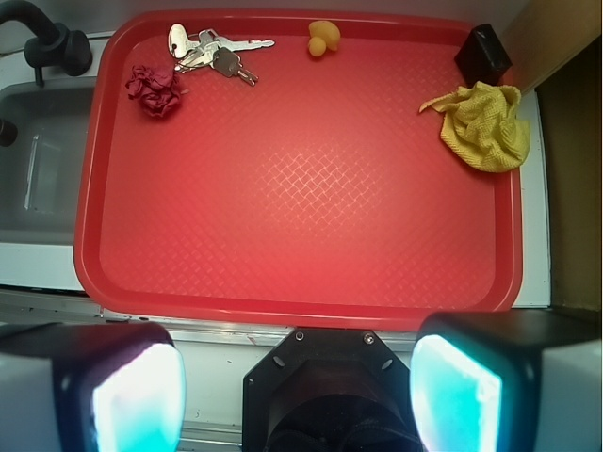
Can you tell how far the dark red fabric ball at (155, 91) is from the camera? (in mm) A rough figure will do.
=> approx. 296 mm
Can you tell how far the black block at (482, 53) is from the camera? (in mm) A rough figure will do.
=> approx. 269 mm
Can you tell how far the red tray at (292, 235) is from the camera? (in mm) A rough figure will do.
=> approx. 296 mm
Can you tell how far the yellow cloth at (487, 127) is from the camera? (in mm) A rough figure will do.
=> approx. 258 mm
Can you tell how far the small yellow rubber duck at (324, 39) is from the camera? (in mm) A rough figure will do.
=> approx. 300 mm
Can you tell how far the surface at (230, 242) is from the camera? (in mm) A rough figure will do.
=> approx. 297 mm
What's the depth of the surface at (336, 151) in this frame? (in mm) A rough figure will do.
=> approx. 304 mm
